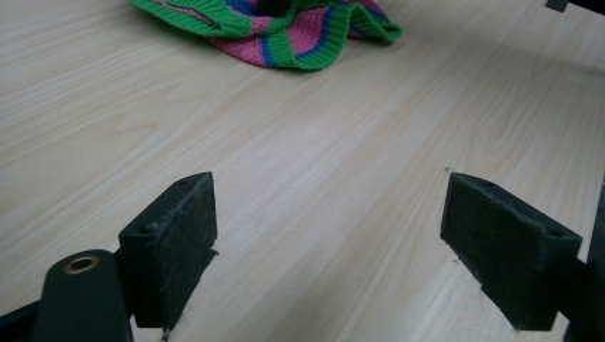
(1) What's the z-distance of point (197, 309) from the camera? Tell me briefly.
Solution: I'd estimate 131 millimeters.
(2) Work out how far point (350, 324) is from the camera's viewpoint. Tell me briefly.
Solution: I'd say 133 millimeters.
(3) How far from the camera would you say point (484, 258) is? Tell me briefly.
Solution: I'd say 79 millimeters.
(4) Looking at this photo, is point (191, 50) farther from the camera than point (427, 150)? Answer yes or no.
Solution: Yes.
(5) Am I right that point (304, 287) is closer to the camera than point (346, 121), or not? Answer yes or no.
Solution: Yes.
